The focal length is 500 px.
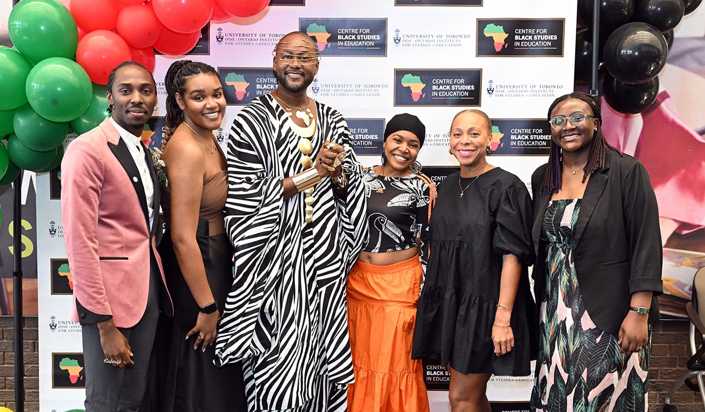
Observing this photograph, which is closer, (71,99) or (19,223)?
(71,99)

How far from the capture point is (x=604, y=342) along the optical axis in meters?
2.27

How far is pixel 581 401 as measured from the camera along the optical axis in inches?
90.2

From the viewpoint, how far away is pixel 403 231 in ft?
9.20

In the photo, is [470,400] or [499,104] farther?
[499,104]

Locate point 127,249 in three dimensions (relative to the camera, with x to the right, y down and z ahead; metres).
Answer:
(-0.94, 0.18, 2.09)

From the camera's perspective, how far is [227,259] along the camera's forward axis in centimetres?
241

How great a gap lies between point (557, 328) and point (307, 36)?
188 centimetres

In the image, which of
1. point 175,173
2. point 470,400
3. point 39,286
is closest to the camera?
point 175,173

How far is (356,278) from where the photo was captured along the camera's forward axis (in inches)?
112

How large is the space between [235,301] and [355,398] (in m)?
0.94

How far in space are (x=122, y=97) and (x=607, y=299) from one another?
7.55 ft

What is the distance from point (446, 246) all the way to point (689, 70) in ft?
8.81

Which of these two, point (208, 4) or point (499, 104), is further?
point (499, 104)

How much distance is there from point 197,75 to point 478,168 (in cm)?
148

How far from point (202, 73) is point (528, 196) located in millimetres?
1699

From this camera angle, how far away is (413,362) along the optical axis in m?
2.77

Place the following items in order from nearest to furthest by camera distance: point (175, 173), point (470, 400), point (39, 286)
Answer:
point (175, 173), point (470, 400), point (39, 286)

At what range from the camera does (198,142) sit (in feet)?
7.64

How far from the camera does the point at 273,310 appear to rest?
2.35m

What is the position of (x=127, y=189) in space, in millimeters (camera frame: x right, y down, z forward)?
(-930, -69, 2078)

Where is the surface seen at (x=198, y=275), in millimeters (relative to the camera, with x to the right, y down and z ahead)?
(-690, 314, 2254)

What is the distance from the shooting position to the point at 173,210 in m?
2.22
